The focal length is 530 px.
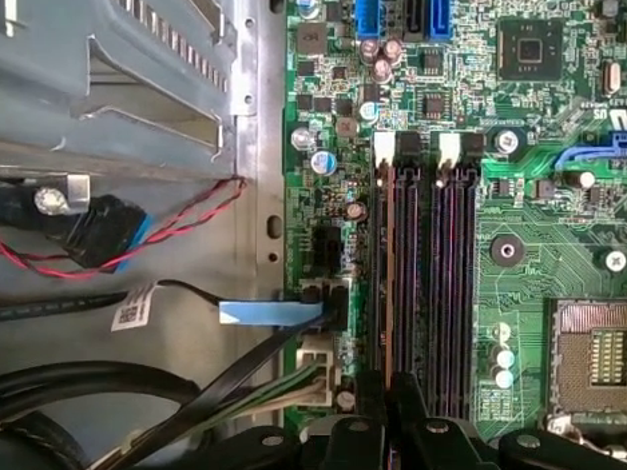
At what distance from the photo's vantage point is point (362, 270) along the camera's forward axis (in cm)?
18.8

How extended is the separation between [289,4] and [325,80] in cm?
3.0

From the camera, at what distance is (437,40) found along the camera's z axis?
0.180 metres

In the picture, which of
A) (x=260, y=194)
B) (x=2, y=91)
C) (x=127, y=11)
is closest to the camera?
(x=2, y=91)

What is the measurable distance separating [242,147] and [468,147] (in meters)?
0.085

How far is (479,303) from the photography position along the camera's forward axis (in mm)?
189

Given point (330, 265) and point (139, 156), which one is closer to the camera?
point (139, 156)

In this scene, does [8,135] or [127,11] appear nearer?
[8,135]

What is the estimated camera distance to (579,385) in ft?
0.614

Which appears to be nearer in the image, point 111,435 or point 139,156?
point 139,156

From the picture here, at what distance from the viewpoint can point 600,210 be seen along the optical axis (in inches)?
7.24

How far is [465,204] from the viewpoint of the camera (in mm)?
182

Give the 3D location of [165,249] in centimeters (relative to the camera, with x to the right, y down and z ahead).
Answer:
(-5.7, 0.5, 20.7)

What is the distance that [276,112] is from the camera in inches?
7.89

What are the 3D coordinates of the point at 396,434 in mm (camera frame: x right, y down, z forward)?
(20, 48, 127)

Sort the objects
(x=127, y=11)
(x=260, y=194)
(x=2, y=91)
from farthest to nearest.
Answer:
(x=260, y=194), (x=127, y=11), (x=2, y=91)

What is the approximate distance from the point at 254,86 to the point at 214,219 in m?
0.053

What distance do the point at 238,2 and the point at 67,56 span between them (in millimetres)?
135

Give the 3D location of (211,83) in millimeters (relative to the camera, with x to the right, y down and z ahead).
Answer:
(-32, -47, 166)

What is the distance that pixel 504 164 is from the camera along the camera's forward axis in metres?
0.185

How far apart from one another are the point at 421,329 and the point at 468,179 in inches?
2.18

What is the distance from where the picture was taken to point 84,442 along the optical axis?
216 mm

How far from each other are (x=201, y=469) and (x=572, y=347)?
0.145m
